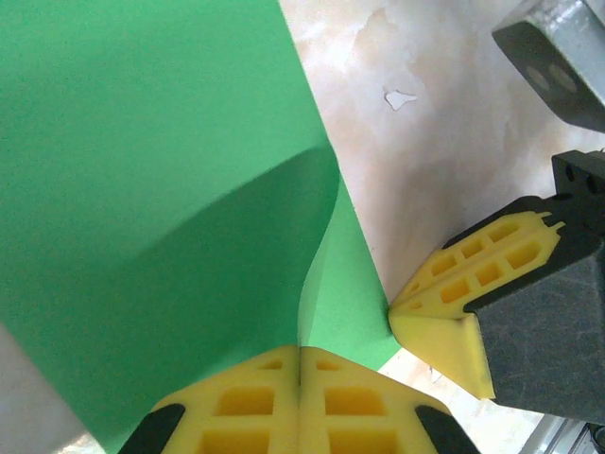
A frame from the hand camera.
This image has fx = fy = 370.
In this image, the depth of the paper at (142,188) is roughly nine centimetres.
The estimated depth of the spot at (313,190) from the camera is twelve centimetres.
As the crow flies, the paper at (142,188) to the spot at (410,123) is ten centimetres.
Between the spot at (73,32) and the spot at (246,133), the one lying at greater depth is the spot at (246,133).
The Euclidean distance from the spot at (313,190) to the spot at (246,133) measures three centimetres.
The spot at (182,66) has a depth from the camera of nine centimetres.
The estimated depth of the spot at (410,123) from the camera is fourteen centimetres.
